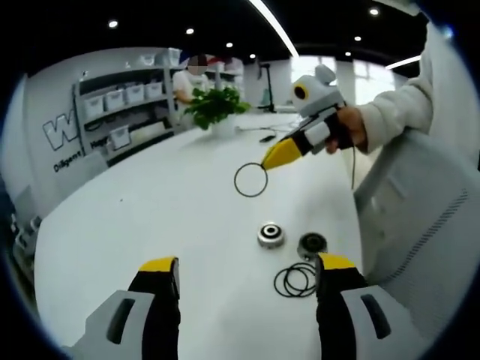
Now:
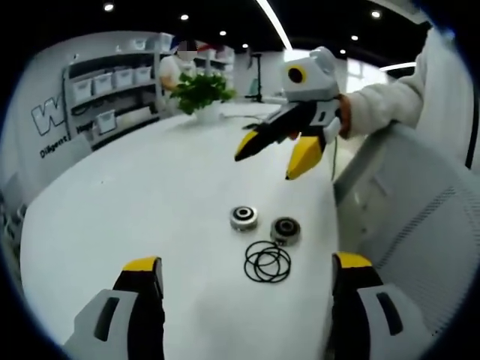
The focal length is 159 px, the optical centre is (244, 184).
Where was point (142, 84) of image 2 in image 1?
[154, 99]
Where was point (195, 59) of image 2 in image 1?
[205, 73]
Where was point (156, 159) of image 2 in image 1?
[175, 176]
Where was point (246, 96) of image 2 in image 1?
[259, 107]
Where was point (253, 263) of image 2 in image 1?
[282, 279]
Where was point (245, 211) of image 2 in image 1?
[272, 229]
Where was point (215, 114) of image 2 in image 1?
[231, 127]
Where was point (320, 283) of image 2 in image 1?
hidden
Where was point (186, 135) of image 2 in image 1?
[203, 150]
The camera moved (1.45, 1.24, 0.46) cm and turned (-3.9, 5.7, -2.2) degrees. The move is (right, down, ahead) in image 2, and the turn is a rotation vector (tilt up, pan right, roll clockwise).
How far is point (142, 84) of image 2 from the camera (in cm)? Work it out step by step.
In image 1: (154, 99)
Lens distortion: too large to triangulate
Depth by eye ≈ 155.0 cm
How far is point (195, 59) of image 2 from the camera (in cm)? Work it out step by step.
In image 1: (205, 73)
Lens distortion: too large to triangulate
Depth by eye ≈ 249.2 cm
